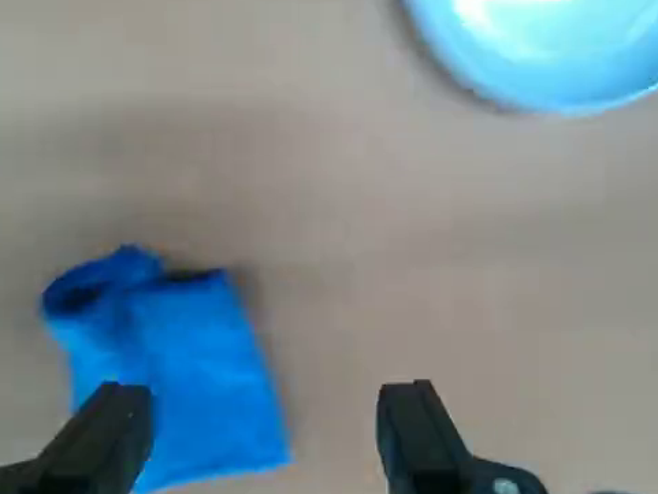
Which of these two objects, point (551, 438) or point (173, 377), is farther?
point (551, 438)

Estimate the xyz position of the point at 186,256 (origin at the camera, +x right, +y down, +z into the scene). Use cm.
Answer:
(-8.8, 0.6, 32.3)

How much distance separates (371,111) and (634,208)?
0.182 metres

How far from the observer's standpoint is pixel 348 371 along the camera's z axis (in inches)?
14.12

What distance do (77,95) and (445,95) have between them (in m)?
0.211

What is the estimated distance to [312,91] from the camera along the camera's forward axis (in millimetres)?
301

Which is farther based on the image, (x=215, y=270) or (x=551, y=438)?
(x=551, y=438)

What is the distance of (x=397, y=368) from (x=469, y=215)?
113mm

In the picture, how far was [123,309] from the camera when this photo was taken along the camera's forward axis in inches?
11.66

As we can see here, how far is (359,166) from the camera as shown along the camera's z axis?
317mm

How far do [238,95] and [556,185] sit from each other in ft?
0.663

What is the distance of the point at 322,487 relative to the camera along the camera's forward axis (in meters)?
0.386

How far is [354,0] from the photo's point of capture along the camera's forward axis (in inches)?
11.38

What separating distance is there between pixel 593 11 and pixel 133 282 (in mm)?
304

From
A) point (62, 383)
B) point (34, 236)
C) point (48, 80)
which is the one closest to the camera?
point (48, 80)

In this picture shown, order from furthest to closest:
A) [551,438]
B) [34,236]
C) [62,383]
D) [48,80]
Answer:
1. [551,438]
2. [62,383]
3. [34,236]
4. [48,80]

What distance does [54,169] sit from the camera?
0.979ft

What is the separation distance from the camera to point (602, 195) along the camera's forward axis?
34.0cm

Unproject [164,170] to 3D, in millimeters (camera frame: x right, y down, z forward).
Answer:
(-97, -45, 306)

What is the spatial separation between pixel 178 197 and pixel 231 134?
0.050 meters

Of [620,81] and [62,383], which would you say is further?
[62,383]

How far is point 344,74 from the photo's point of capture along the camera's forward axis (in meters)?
0.300

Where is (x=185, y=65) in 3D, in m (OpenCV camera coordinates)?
(-0.081, -0.102, 0.289)
